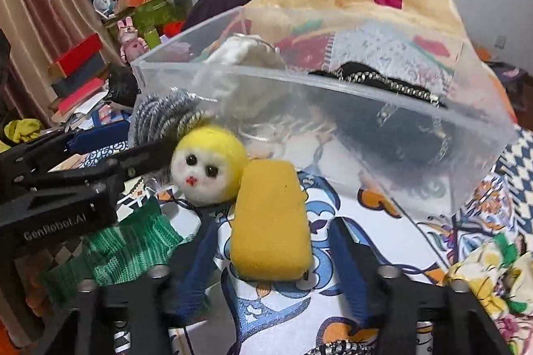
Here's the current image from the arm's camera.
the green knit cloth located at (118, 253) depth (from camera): 0.11 meters
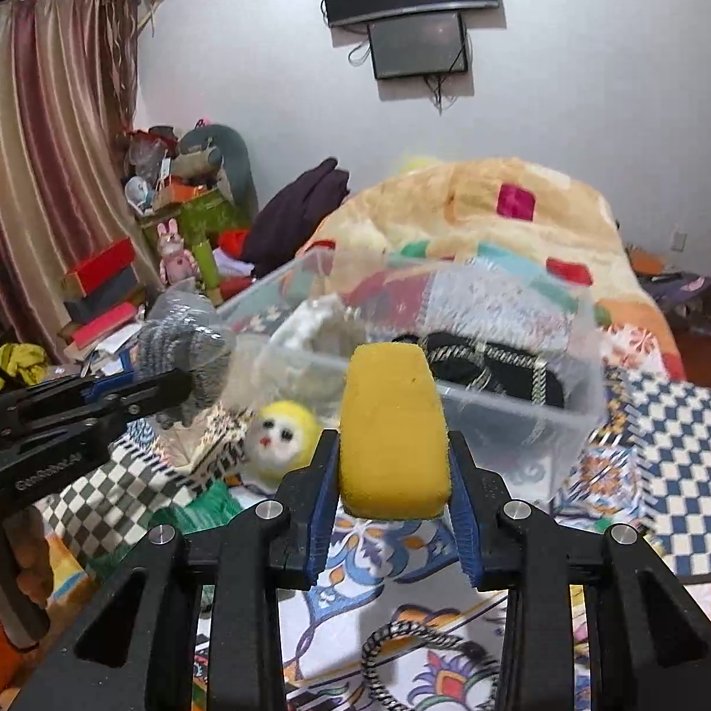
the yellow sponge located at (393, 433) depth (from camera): 0.11 meters
